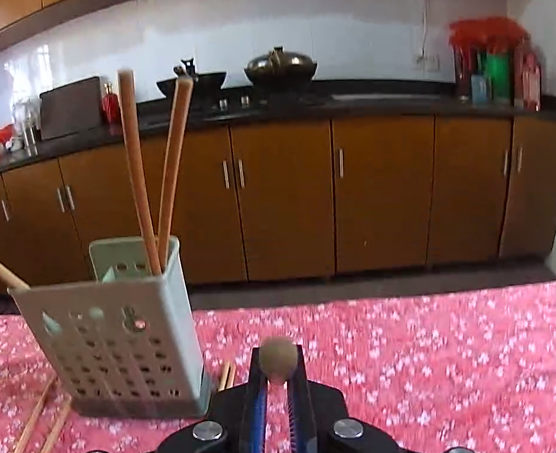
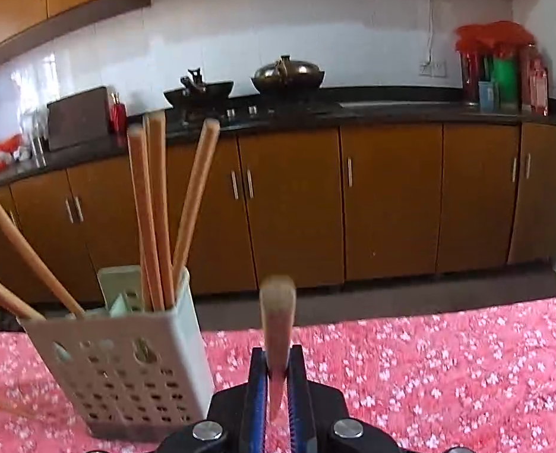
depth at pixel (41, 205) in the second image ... 1.4 metres
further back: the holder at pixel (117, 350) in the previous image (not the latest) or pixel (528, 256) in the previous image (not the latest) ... pixel (528, 256) in the previous image (not the latest)
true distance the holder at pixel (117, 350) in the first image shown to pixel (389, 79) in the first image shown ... 1.9 metres
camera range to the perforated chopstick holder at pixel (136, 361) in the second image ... 0.2 metres
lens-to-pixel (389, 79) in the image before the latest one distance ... 1.8 metres
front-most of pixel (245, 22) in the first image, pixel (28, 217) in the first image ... pixel (28, 217) in the first image
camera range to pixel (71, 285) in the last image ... 1.6 metres
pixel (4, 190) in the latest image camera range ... 1.4 metres
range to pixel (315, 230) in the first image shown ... 1.5 metres
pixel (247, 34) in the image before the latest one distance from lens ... 1.7 metres
